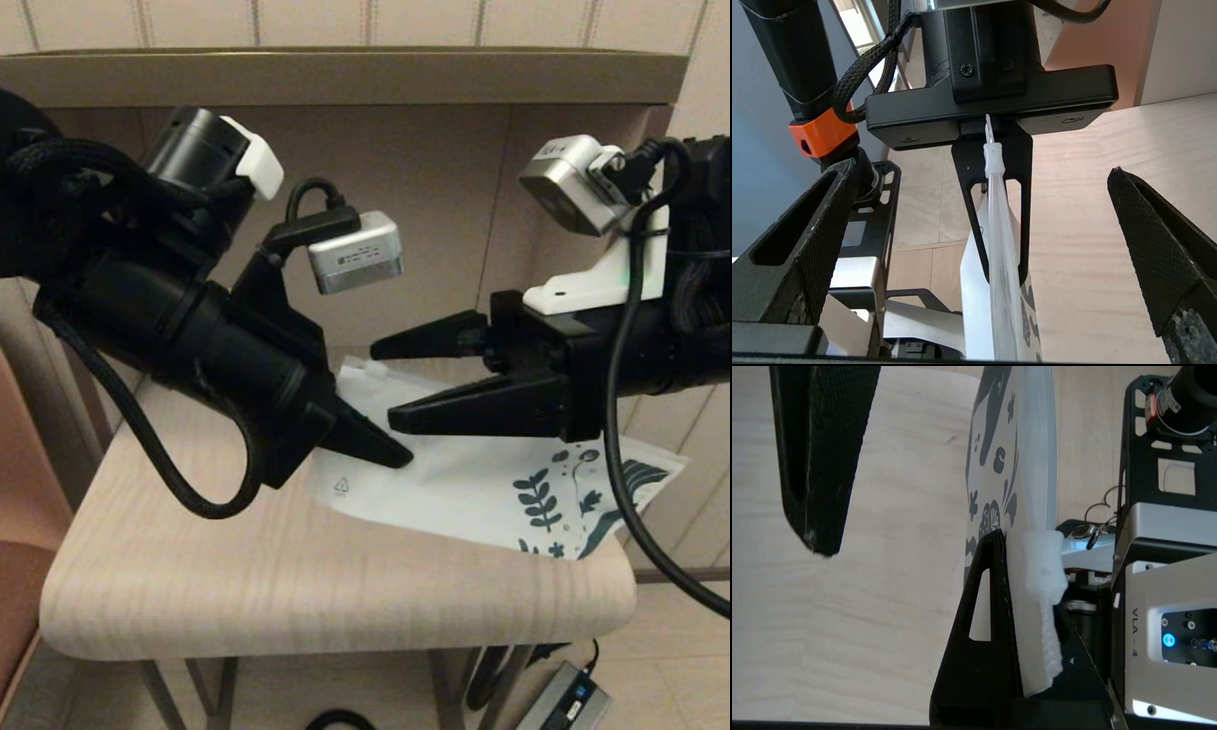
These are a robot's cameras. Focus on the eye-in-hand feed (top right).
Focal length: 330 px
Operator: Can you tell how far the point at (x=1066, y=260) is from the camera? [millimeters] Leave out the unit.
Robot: 304
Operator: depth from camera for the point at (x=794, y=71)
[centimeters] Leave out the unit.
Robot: 38.3
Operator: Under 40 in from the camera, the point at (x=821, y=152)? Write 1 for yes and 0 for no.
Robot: 1
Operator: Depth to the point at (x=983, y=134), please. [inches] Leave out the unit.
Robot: 6.1
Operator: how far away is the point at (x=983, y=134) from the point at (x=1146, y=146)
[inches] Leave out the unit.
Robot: 11.2
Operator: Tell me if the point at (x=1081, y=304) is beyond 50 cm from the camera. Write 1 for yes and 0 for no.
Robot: 0
